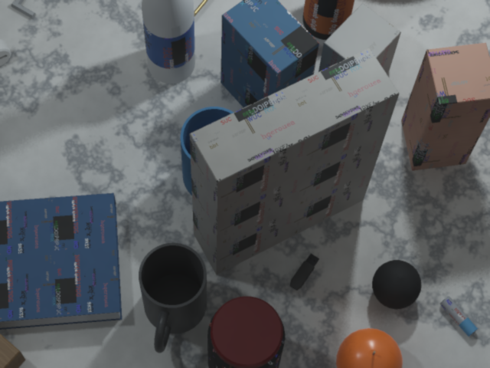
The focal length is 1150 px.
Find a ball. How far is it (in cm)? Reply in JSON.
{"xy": [396, 284], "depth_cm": 129.2}
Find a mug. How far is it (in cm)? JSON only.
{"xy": [173, 285], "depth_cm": 133.7}
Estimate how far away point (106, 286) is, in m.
1.305
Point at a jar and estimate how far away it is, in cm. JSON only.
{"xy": [245, 335], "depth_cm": 118.5}
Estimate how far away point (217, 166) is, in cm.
108.8
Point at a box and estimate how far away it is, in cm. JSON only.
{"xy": [448, 106], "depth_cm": 124.1}
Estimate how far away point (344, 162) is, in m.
1.224
